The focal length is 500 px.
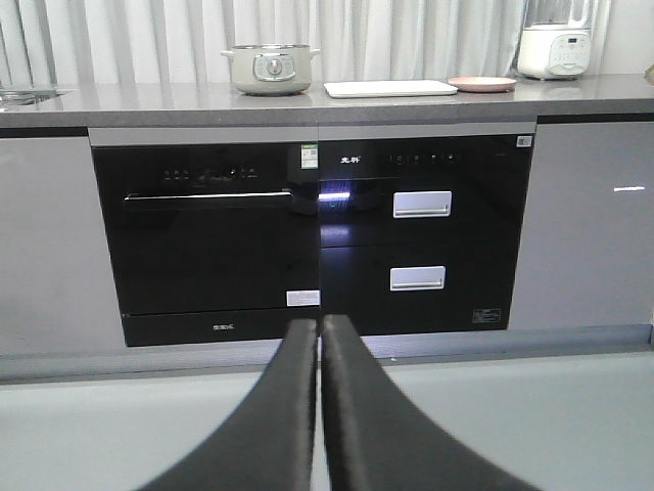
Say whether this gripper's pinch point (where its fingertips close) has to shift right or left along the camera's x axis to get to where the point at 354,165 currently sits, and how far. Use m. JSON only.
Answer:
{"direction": "right", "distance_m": 0.105}

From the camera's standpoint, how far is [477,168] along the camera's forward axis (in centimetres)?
140.7

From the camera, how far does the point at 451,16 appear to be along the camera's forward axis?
1.831 meters

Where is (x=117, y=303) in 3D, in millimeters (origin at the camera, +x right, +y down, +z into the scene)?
(-577, 229, 1477)

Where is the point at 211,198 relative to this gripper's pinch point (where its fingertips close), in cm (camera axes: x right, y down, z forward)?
(-28.2, -9.9, 124.3)

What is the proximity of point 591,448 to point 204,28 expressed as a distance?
5.753 feet

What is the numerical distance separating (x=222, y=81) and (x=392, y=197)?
85.8cm

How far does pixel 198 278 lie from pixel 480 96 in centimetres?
95.7

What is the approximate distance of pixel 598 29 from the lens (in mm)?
1875

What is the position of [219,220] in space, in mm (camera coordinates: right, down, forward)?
(-268, -11, 1402)

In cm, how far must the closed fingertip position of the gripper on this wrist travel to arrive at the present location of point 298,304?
142.6

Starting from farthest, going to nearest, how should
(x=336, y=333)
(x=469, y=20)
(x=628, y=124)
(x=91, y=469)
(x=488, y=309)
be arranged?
(x=469, y=20), (x=488, y=309), (x=628, y=124), (x=91, y=469), (x=336, y=333)

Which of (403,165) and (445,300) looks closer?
(403,165)

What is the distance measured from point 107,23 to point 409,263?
1.346 meters

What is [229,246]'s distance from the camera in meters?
1.436

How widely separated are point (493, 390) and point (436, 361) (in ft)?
0.642

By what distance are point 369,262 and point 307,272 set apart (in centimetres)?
18.7

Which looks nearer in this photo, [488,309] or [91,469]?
[91,469]

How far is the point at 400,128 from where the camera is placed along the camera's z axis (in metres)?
1.347

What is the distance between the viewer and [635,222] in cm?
149.4

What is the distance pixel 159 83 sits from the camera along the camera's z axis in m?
1.880

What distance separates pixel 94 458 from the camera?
1.281 meters

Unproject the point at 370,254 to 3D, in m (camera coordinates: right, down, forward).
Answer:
(0.161, 0.088, 1.484)

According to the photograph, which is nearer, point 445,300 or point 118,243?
point 118,243

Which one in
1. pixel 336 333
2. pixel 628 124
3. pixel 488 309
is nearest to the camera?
pixel 336 333

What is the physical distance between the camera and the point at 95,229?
1.383 metres

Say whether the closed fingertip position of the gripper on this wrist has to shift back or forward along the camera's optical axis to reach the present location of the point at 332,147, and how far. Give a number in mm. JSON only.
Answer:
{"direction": "forward", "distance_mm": 1237}
